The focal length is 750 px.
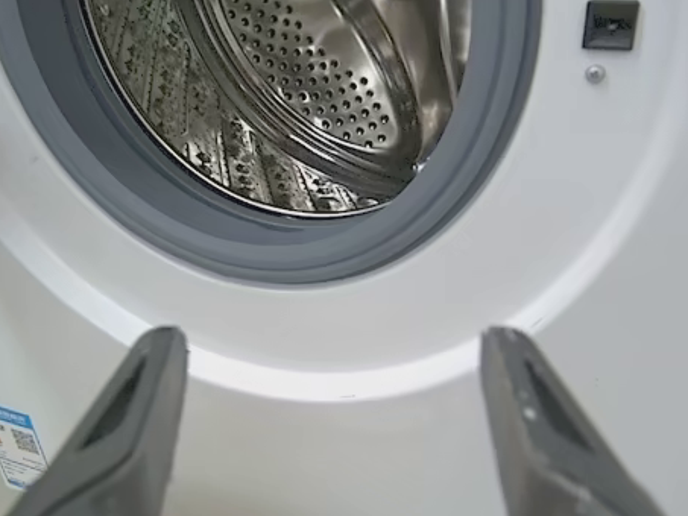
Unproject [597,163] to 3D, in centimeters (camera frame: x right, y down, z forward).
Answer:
(12.5, -4.7, 37.9)

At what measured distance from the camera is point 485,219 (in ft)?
1.38

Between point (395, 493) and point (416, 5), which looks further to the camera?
point (416, 5)

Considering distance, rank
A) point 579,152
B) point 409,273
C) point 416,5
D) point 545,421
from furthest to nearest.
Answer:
point 416,5
point 409,273
point 579,152
point 545,421

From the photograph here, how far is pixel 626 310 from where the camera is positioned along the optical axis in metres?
0.39

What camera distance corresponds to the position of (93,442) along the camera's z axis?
0.09 m

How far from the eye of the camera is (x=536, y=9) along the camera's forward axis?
0.36 metres

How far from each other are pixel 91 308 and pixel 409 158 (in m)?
0.41

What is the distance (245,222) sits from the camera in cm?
50.9

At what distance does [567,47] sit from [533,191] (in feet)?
0.24

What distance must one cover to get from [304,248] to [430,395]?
121 millimetres

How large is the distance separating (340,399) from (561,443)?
1.354ft

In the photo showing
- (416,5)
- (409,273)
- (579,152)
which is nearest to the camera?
(579,152)

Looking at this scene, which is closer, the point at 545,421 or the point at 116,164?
the point at 545,421

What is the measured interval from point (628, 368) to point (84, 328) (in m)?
0.38

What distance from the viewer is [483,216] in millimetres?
418

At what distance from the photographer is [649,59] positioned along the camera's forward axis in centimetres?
34.9

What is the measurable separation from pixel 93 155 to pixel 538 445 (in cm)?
47.4

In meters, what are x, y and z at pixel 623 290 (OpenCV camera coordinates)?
(0.141, 0.017, 0.385)

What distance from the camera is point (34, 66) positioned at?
0.49 metres

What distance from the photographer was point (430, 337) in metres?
0.47

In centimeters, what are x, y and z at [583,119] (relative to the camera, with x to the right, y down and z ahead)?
(11.6, -6.7, 37.4)
